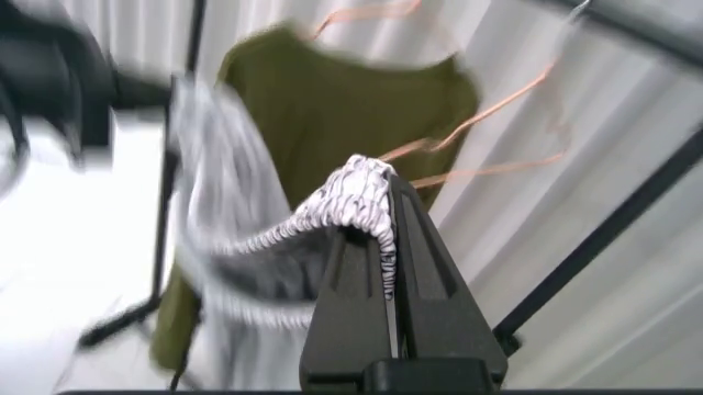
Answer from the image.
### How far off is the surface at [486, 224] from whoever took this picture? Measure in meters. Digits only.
1.076

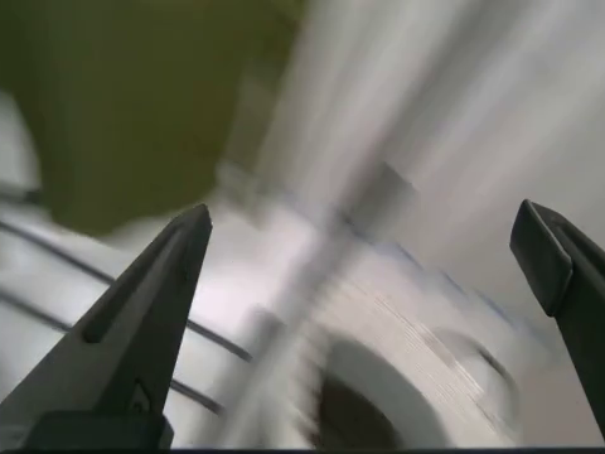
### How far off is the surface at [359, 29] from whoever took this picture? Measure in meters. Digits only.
0.945

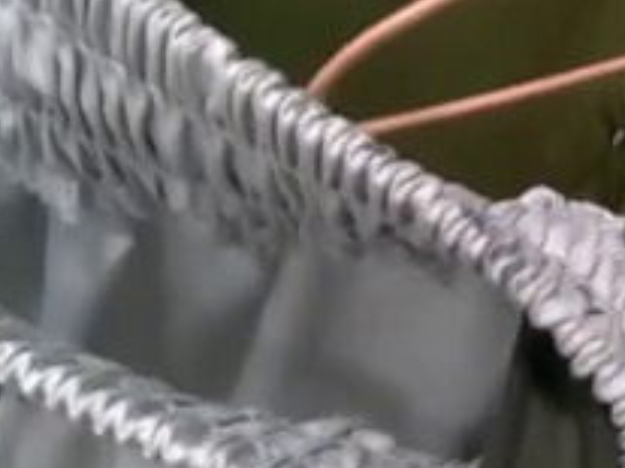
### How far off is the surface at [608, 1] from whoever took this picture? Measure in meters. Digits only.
0.487

